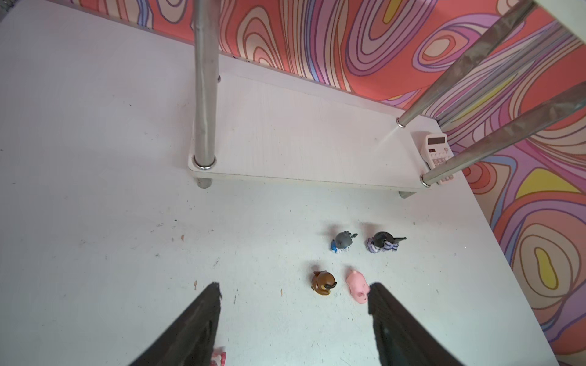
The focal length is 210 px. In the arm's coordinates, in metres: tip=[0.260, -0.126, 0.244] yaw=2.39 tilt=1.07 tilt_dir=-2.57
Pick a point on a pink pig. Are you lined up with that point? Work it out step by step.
Pink pig: at (359, 287)
Going straight down, the gripper lands at: (224, 308)
Gap right in the image ≈ 0.205 m
Gap up in the image ≈ 0.027 m
Image right, in the arm's axes = (cos(yaw), sin(yaw)) = (cos(2.39), sin(2.39)) = (-0.731, 0.683)
Image up, in the arm's axes = (-sin(yaw), cos(yaw)) = (-0.683, -0.731)
Move = gap right × image right + gap up × image up = 0.205 × (-0.731, 0.683) + 0.027 × (-0.683, -0.731) = (-0.168, 0.120) m
New position = tip + move = (0.260, -0.126) + (-0.168, 0.120) = (0.092, -0.006) m
Length of the move = √((-0.168)² + 0.120²) = 0.206 m
Lined up (within 0.02 m)? 0.206 ≥ 0.02, so no
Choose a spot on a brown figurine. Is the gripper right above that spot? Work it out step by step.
Brown figurine: at (322, 281)
Going straight down, the gripper lands at: (224, 308)
Gap right in the image ≈ 0.131 m
Gap up in the image ≈ 0.032 m
Image right, in the arm's axes = (cos(yaw), sin(yaw)) = (cos(2.39), sin(2.39)) = (-0.731, 0.683)
Image up, in the arm's axes = (-sin(yaw), cos(yaw)) = (-0.683, -0.731)
Move = gap right × image right + gap up × image up = 0.131 × (-0.731, 0.683) + 0.032 × (-0.683, -0.731) = (-0.118, 0.066) m
New position = tip + move = (0.260, -0.126) + (-0.118, 0.066) = (0.142, -0.060) m
Length of the move = √((-0.118)² + 0.066²) = 0.135 m
Lined up (within 0.02 m)? 0.135 ≥ 0.02, so no
